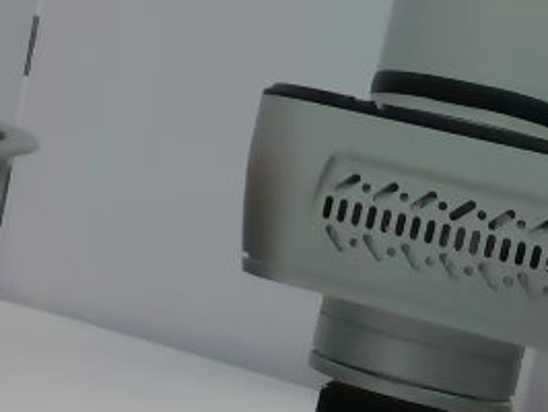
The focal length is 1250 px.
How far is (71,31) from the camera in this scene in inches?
34.58

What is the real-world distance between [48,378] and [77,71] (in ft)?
0.764

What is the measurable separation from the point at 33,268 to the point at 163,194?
0.112m

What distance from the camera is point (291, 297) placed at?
2.852 ft

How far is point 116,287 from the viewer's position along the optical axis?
89.6cm

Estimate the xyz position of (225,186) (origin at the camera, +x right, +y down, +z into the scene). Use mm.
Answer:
(-34, -14, 869)

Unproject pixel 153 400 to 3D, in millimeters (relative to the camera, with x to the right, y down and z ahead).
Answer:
(-72, 116, 755)

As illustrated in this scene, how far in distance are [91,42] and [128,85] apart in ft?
0.132

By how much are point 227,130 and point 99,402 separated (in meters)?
0.222

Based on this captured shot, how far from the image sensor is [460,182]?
0.338m

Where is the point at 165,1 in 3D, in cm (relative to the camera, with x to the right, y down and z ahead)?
(-7.5, -14.2, 86.0)

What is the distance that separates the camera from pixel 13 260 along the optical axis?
2.986 feet

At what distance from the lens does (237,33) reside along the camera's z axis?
0.853 m

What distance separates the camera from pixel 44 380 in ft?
2.466

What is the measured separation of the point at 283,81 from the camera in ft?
2.790

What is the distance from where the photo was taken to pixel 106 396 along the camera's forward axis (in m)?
0.746
